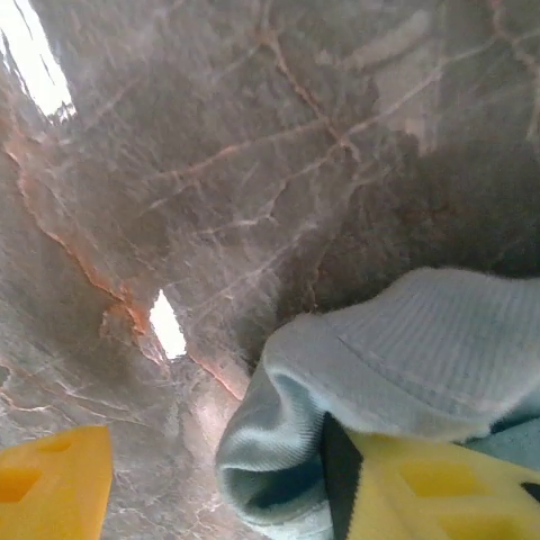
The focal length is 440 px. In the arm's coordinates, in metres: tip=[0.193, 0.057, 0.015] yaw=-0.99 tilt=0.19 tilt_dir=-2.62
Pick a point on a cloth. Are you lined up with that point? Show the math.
Cloth: pixel (453, 353)
Spot straight below the gripper: (214, 434)
Gap right in the image ≈ 0.041 m
Gap up in the image ≈ 0.027 m
Image right, in the arm's axes = (cos(yaw), sin(yaw)) = (cos(-0.99), sin(-0.99)) = (0.549, -0.836)
Image up, in the arm's axes = (-sin(yaw), cos(yaw)) = (0.836, 0.549)
Move = gap right × image right + gap up × image up = 0.041 × (0.549, -0.836) + 0.027 × (0.836, 0.549) = (0.045, -0.019) m
New position = tip + move = (0.193, 0.057) + (0.045, -0.019) = (0.238, 0.038) m
Length of the move = √(0.045² + (-0.019)²) = 0.049 m
Lined up (within 0.02 m)? 0.049 ≥ 0.02, so no
